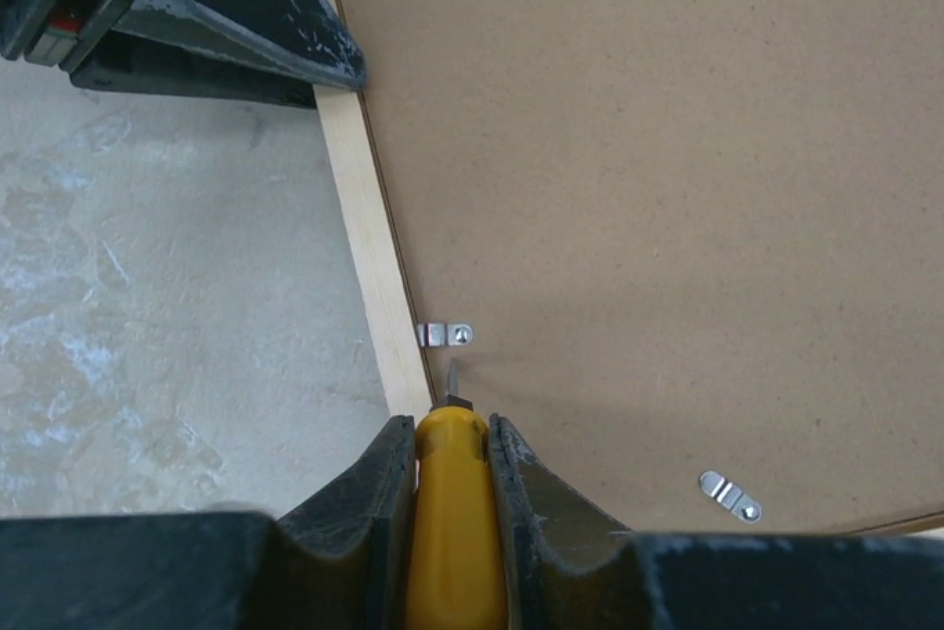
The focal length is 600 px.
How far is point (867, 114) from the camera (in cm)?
20.2
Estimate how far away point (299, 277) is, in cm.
22.5
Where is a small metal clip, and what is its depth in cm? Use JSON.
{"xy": [717, 486], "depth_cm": 20.3}
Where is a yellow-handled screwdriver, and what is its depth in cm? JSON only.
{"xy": [457, 597], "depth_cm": 9.0}
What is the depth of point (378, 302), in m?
0.207
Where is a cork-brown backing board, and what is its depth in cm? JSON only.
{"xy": [709, 175], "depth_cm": 20.6}
